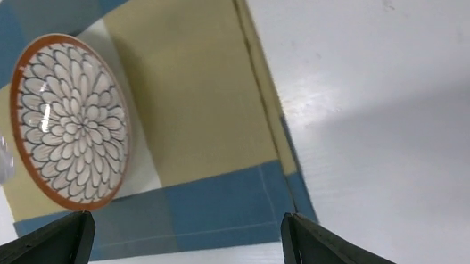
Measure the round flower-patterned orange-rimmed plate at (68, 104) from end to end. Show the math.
Real size ≈ 20.2 cm
Opposite edges: (49, 35), (92, 209)
Apparent size = √((92 − 49)² + (209 − 35)²) = 179 px
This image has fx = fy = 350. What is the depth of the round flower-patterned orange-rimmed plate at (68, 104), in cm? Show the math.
Distance from the camera = focal length × real size / apparent size = 350 × 20.2 / 179 = 39.5 cm
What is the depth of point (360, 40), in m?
0.27
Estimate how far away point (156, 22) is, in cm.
34.7
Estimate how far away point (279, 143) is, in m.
0.32
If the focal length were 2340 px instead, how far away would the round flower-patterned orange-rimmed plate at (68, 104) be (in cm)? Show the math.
Distance from the camera = focal length × real size / apparent size = 2340 × 20.2 / 179 = 264.1 cm
